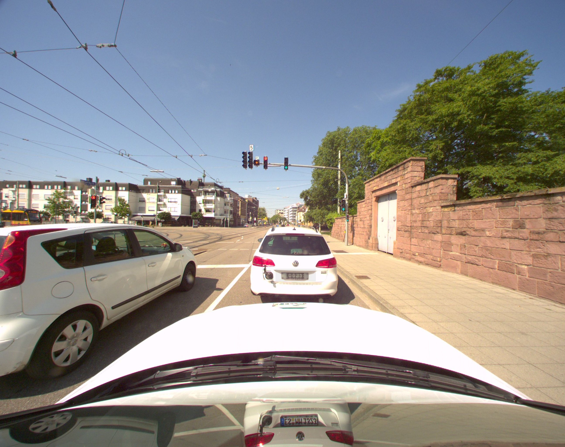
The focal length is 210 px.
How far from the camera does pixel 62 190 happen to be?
61.1 m

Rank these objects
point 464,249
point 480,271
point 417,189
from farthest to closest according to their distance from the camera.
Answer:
point 417,189, point 464,249, point 480,271

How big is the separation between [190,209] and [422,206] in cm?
7377

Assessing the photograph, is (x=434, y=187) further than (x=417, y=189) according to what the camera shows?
No

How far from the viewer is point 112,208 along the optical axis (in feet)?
173

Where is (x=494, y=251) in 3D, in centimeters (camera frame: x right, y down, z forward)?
(469, 64, 476)

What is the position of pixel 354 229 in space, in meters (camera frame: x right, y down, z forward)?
(4.82, 0.50, 15.06)

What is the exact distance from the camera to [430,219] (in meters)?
6.81

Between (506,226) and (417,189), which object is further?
(417,189)

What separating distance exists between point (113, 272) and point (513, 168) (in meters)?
16.4

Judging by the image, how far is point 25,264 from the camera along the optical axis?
195cm

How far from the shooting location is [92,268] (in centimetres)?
251

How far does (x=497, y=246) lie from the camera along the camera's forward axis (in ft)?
15.4

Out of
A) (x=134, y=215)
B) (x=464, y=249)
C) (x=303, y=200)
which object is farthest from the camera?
(x=134, y=215)

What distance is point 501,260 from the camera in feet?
15.2

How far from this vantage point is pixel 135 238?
332cm

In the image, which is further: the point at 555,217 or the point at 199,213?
the point at 199,213

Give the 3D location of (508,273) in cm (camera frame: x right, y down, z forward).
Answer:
(468, 106, 445)

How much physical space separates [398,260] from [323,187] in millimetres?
16068

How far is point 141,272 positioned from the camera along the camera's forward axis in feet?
10.7

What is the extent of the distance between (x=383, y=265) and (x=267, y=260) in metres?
4.75

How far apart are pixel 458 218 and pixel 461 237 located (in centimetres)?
51

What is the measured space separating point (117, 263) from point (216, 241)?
15.3m
